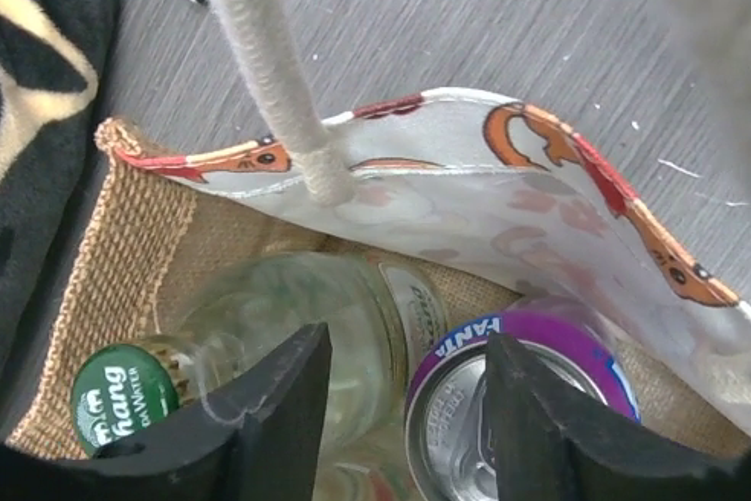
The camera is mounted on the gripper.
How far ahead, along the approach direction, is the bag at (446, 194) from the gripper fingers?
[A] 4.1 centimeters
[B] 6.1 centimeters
[A] 4.1 centimeters
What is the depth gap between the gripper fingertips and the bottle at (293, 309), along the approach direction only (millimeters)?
9 millimeters
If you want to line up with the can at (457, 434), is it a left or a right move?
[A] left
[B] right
[B] right
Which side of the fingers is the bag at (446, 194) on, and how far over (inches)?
0.4 inches to the right
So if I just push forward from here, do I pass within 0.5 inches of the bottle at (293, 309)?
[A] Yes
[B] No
[B] No
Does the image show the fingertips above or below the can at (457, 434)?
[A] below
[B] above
[B] above
